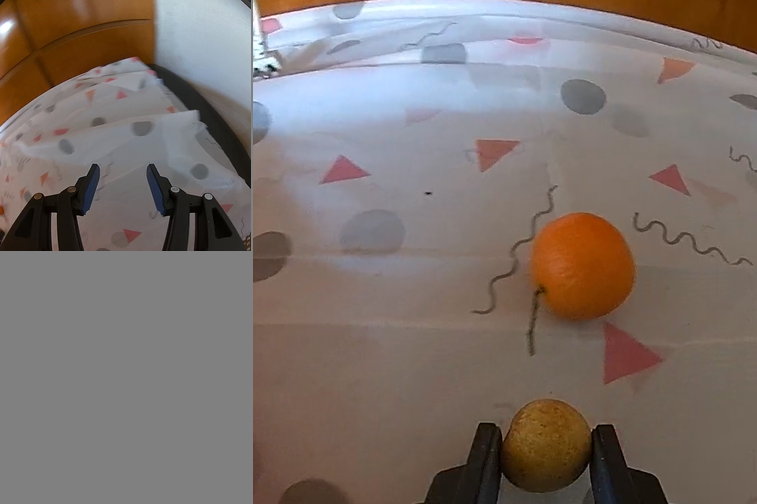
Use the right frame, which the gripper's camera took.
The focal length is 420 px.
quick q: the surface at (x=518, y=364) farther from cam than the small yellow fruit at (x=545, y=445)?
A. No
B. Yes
B
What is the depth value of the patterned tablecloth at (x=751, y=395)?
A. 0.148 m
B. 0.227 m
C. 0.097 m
A
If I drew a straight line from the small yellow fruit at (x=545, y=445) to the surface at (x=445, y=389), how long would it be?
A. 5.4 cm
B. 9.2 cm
A
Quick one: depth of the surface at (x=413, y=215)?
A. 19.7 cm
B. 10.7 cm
A
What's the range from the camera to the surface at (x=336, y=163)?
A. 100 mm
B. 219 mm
B
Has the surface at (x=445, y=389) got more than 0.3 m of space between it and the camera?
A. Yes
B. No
B
